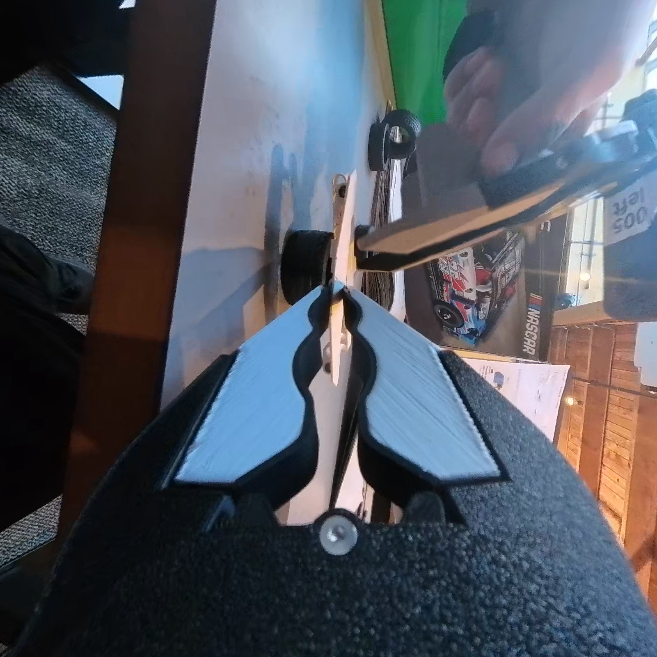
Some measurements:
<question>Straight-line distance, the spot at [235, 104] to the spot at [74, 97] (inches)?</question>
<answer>33.7</answer>
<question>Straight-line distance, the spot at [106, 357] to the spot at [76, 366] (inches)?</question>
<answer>6.5</answer>
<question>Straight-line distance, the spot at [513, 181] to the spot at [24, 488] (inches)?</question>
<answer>12.4</answer>
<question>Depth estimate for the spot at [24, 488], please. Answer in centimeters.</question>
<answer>20.3</answer>
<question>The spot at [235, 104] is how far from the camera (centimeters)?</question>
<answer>11.9</answer>
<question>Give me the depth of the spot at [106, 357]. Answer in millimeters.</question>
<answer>104</answer>
